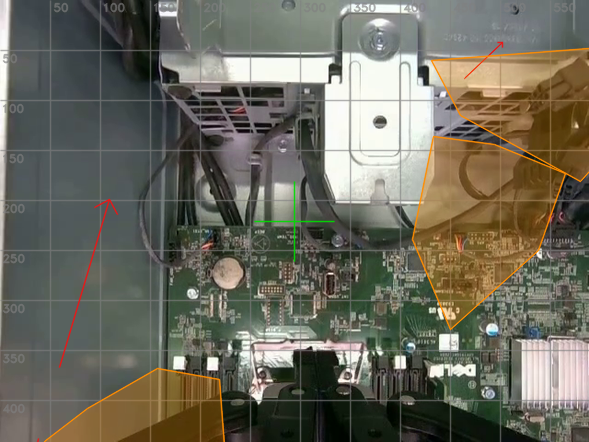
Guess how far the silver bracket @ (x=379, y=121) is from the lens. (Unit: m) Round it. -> Looks like 0.16 meters.
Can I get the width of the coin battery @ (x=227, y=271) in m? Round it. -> Close to 0.02 meters.
